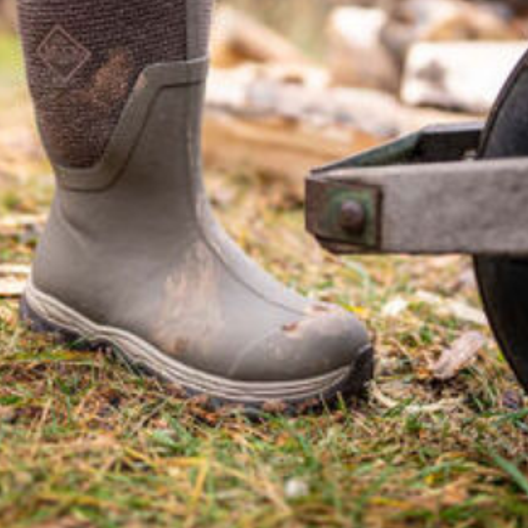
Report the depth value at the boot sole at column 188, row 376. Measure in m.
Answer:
1.26 m
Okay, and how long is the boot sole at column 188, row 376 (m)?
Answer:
0.28 m
